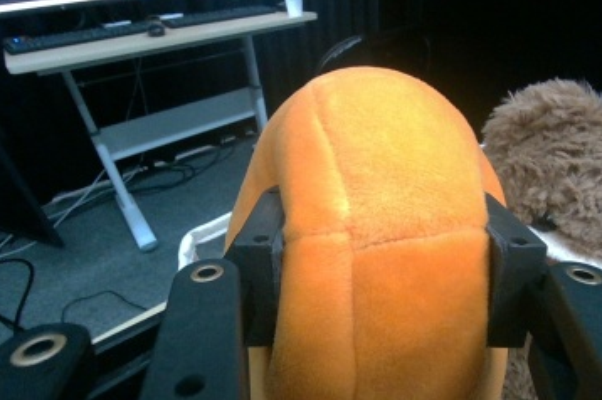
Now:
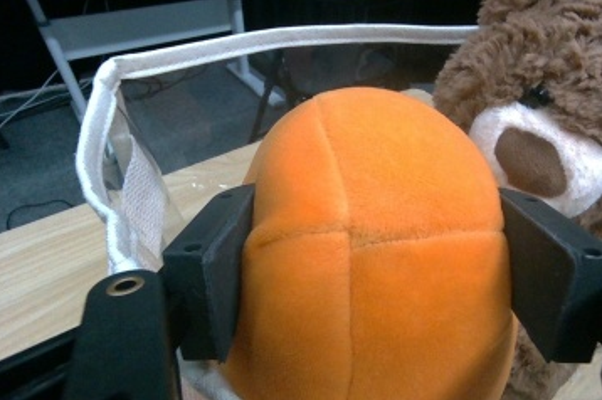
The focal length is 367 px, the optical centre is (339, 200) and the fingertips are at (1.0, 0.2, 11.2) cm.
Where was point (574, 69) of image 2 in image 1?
[572, 201]
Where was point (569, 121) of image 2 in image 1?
[576, 245]
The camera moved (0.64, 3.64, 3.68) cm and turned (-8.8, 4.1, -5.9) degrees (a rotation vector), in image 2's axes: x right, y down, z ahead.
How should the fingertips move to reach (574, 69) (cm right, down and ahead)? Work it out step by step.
Same point in image 1: (572, 201)
Lens distortion: small
Corrected for the turn = (572, 201) rotated by (8.8, -4.1, 5.9) degrees = (540, 167)
Parallax in y = 167 − 69 = 98 px
Pixels from centre = 167 − 200 = -33 px
Depth = (focal length × move down − pixels from centre × move ahead) / parallax = (367 × 3.64 − (-33) × 3.68) / 98 = (1335.88 − (-121.44)) / 98 = 1457.32 / 98 = 14.9 cm
Right of the camera = (x − centre x) × depth / focal length = (574 − 339) × 14.9 / 367 = 9.5 cm
Down from the camera = (y − centre y) × depth / focal length = (69 − 200) × 14.9 / 367 = -5.3 cm
From the fingertips = (right, down, depth) − fingertips = (9.5, -5.3, 14.9) − (1.0, 0.2, 11.2) = (8.5, -5.5, 3.7) cm
Between the fingers? no
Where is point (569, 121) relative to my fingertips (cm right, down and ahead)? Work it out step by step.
Same point in image 1: (576, 245)
Lens distortion: small
Corrected for the turn = (576, 245) rotated by (8.8, -4.1, 5.9) degrees = (535, 209)
Parallax in y = 209 − 121 = 88 px
Pixels from centre = 209 − 200 = 9 px
Depth = (focal length × move down − pixels from centre × move ahead) / parallax = (367 × 3.64 − 9 × 3.68) / 88 = (1335.88 − 33.12) / 88 = 1302.76 / 88 = 14.8 cm
Right of the camera = (x − centre x) × depth / focal length = (569 − 339) × 14.8 / 367 = 9.3 cm
Down from the camera = (y − centre y) × depth / focal length = (121 − 200) × 14.8 / 367 = -3.2 cm
From the fingertips = (right, down, depth) − fingertips = (9.3, -3.2, 14.8) − (1.0, 0.2, 11.2) = (8.3, -3.4, 3.6) cm
Between the fingers? no
